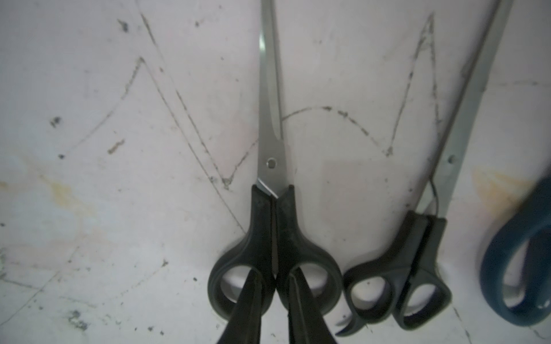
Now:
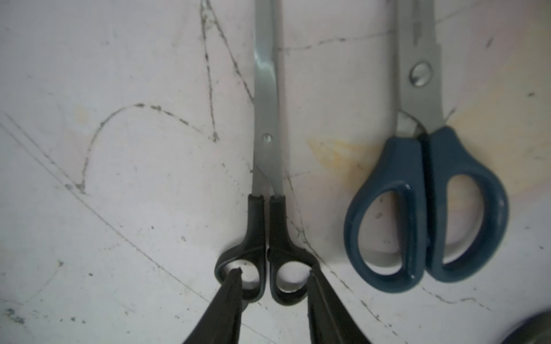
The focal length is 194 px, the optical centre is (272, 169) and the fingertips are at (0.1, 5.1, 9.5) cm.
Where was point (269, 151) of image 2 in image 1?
[448, 174]
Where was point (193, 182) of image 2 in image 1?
[350, 192]
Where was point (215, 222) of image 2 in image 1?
[355, 237]
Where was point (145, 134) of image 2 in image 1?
[321, 137]
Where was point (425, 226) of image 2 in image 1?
out of view
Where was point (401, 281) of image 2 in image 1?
[531, 315]
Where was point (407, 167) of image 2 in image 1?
out of view
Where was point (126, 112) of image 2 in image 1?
[310, 112]
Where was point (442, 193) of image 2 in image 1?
out of view
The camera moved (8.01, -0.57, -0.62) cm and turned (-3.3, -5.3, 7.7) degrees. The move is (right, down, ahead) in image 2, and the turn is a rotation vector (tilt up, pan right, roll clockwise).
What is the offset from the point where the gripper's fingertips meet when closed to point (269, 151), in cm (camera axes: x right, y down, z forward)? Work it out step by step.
In image 1: (448, 174)
Lens distortion: small
Corrected for the turn = (448, 174) rotated by (3.3, 5.3, -7.7) degrees = (483, 135)
Shift in x = 483 - 269 = 214 px
Pixels from centre = 483 - 272 = 211 px
Depth = (focal length * move right - pixels from centre * move ahead) / shift = (194 * 8.01 - 211 * (-0.62)) / 214 = (1553.94 - (-130.82)) / 214 = 1684.76 / 214 = 7.9 cm
Right of the camera = (x - centre x) * depth / focal length = (269 - 272) * 7.9 / 194 = -0.1 cm
Down from the camera = (y - centre y) * depth / focal length = (151 - 169) * 7.9 / 194 = -0.7 cm
From the fingertips = (right, down, depth) - fingertips = (-0.1, -0.7, 7.9) - (0.1, 5.1, 9.5) = (-0.2, -5.8, -1.6) cm
Would closing now pinch that exact spot? no
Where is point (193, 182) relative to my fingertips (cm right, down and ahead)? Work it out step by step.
In image 1: (350, 192)
Lens distortion: small
Corrected for the turn = (350, 192) rotated by (3.3, 5.3, -7.7) degrees = (373, 169)
Shift in x = 373 - 193 = 180 px
Pixels from centre = 373 - 272 = 101 px
Depth = (focal length * move right - pixels from centre * move ahead) / shift = (194 * 8.01 - 101 * (-0.62)) / 180 = (1553.94 - (-62.62)) / 180 = 1616.56 / 180 = 9.0 cm
Right of the camera = (x - centre x) * depth / focal length = (193 - 272) * 9.0 / 194 = -3.7 cm
Down from the camera = (y - centre y) * depth / focal length = (182 - 169) * 9.0 / 194 = 0.6 cm
From the fingertips = (right, down, depth) - fingertips = (-3.7, 0.6, 9.0) - (0.1, 5.1, 9.5) = (-3.8, -4.5, -0.5) cm
Would closing now pinch that exact spot? no
